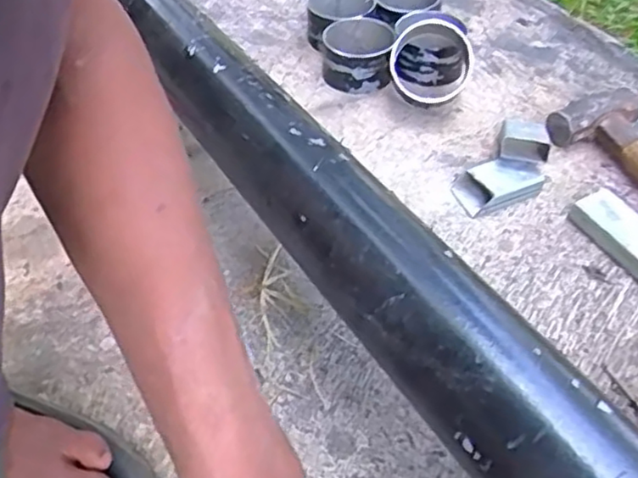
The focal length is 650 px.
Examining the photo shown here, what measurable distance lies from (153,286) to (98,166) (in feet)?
0.191

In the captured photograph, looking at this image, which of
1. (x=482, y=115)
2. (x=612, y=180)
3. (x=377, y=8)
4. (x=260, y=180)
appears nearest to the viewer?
(x=260, y=180)

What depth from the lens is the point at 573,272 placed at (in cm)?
50.2

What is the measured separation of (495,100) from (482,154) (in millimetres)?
81

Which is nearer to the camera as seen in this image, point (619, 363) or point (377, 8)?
point (619, 363)

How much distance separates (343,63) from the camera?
25.18 inches

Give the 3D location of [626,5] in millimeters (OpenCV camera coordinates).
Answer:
(698, -531, 1468)

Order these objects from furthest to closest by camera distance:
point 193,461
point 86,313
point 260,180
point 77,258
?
point 86,313, point 260,180, point 77,258, point 193,461

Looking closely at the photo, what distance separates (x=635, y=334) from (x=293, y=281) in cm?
24.2

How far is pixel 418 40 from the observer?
62.8cm

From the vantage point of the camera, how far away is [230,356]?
0.878 feet

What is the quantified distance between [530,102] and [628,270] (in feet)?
0.684

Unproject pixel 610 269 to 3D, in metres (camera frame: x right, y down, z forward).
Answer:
(0.220, 0.022, 0.500)

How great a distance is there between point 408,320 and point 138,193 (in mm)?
147

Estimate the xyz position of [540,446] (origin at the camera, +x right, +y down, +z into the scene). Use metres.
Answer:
(0.093, 0.087, 0.283)

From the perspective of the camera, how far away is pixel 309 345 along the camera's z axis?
46.4 centimetres

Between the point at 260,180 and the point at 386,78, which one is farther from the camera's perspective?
the point at 386,78

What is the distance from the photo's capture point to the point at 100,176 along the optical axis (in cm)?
27.8

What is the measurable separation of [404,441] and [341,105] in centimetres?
34.2

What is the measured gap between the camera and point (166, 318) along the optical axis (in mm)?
261

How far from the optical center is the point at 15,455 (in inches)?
14.53

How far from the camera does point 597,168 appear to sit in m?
0.572

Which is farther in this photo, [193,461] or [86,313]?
[86,313]
